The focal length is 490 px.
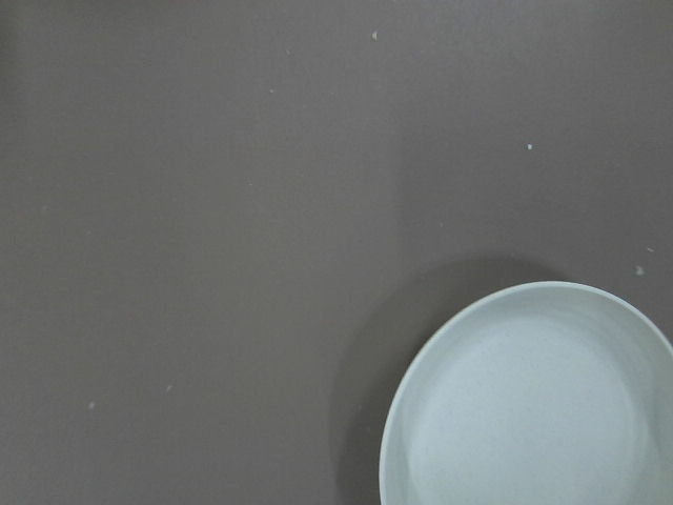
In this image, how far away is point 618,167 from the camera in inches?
12.54

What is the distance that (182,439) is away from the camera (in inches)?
10.67

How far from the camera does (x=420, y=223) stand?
0.295m

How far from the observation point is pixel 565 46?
1.015 feet

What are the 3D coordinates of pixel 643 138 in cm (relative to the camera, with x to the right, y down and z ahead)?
(20.1, -7.7, 32.1)

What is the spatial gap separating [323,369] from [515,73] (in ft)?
0.712

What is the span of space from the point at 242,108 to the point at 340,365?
15.7cm

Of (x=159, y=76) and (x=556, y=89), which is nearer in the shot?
(x=159, y=76)

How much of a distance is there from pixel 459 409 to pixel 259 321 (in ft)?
0.429

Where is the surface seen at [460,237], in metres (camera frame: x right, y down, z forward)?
(0.075, -0.011, 0.299)

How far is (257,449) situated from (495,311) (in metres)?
0.160

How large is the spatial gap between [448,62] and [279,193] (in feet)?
0.428

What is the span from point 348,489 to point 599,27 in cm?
32.9

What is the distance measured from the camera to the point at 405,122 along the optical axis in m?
0.292

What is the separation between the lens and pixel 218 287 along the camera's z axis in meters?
0.273

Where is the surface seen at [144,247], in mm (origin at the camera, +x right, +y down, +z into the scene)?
(-105, -4, 266)

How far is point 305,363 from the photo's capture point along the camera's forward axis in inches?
11.15

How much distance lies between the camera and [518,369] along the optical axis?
0.301 m

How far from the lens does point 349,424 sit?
0.947 ft

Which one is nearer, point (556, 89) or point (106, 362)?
point (106, 362)

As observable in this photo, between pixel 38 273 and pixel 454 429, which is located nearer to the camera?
pixel 38 273
